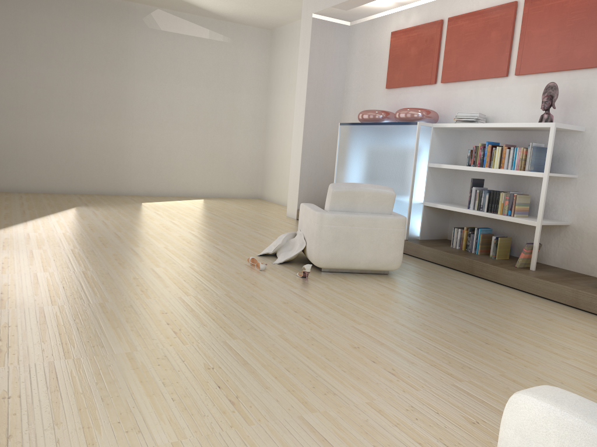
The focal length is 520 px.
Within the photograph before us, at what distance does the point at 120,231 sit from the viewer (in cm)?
617

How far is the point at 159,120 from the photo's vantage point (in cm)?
1010

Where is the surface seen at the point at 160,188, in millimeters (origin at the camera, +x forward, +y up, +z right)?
(10319, 704, -2752)

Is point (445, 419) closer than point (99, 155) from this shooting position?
Yes

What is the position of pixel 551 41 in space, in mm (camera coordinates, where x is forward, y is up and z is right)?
(5214, 1837, 2555)

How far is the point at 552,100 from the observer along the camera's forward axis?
497cm

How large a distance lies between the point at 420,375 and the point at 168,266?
2654mm

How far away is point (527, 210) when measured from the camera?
5.25m

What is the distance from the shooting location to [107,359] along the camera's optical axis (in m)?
2.61

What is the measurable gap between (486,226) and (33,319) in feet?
15.6

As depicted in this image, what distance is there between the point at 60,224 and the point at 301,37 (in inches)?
184

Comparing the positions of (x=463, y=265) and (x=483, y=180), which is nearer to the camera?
(x=463, y=265)

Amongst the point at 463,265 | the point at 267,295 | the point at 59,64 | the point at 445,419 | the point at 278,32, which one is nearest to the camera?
the point at 445,419

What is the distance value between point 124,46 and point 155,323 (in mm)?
7857

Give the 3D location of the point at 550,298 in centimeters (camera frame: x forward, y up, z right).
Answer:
(450, -65, 219)

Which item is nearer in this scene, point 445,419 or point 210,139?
point 445,419

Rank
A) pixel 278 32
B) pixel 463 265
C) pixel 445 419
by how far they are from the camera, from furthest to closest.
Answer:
pixel 278 32 → pixel 463 265 → pixel 445 419

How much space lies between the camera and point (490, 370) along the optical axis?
9.39 feet

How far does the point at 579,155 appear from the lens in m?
5.00

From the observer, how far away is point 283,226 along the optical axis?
757cm

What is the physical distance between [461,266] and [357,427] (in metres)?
3.55

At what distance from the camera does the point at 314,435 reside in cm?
206

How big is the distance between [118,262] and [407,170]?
342 cm
